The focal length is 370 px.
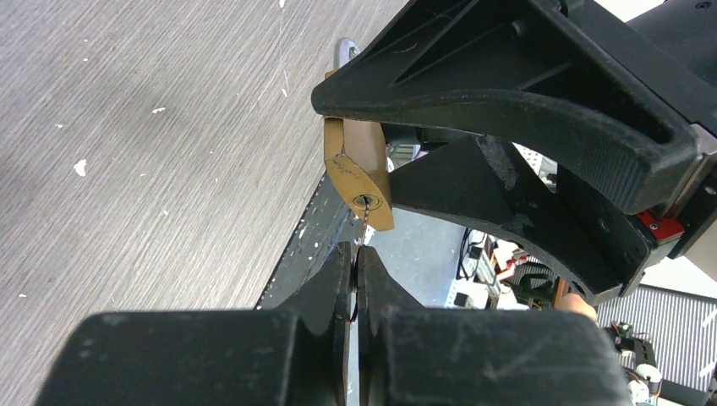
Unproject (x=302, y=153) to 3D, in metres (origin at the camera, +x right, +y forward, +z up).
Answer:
(-0.060, 0.388, 0.053)

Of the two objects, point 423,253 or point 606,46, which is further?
point 423,253

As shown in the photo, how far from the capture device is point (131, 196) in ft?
0.851

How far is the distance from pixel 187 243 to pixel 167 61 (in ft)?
0.461

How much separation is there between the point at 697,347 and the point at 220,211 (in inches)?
155.42

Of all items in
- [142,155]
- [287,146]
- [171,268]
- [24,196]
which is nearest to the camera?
[24,196]

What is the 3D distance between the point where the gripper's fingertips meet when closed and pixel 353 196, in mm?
26

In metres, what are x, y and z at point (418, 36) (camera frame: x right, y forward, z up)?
(0.022, 0.136, 0.062)

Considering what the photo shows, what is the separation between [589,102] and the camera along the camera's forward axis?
0.091 metres

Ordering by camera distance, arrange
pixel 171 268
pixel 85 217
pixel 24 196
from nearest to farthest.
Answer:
pixel 24 196, pixel 85 217, pixel 171 268

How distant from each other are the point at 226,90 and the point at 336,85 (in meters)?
0.201

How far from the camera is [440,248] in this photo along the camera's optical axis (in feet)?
2.293

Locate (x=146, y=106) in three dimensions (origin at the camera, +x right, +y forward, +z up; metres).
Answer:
(-0.152, 0.260, 0.070)

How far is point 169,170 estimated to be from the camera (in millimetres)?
279

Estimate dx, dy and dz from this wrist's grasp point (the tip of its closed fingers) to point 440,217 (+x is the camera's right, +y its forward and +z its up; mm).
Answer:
(46, 40, 11)

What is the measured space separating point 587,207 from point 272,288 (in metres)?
0.307

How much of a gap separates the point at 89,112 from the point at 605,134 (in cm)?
27.9

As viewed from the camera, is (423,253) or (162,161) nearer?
(162,161)

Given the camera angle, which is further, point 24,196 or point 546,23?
point 24,196

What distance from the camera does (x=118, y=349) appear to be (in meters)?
0.032

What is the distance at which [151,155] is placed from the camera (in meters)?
0.267

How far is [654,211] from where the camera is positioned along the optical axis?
4.36 inches

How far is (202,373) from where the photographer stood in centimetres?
3.1

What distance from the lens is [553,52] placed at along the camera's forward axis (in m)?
0.099

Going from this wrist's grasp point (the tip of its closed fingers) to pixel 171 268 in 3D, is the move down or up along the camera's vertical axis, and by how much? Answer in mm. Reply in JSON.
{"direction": "down", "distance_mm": 33}

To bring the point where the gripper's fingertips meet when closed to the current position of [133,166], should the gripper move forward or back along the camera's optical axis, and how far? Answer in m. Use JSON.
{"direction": "forward", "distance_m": 0.109}

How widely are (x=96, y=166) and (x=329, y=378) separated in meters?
0.255
